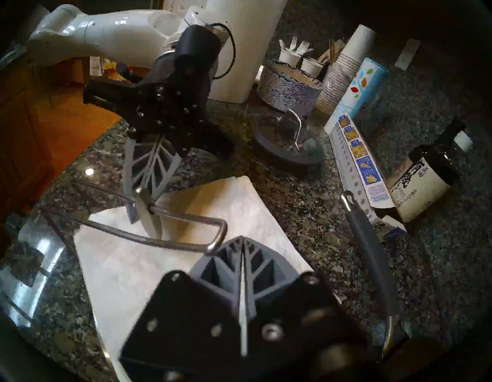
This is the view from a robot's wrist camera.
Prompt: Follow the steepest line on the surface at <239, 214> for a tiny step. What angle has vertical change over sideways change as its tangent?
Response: 14 deg

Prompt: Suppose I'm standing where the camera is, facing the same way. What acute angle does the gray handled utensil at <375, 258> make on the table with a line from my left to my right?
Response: 71 deg

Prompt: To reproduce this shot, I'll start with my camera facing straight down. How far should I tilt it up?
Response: 44 deg

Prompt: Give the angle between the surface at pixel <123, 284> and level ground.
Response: 16 deg

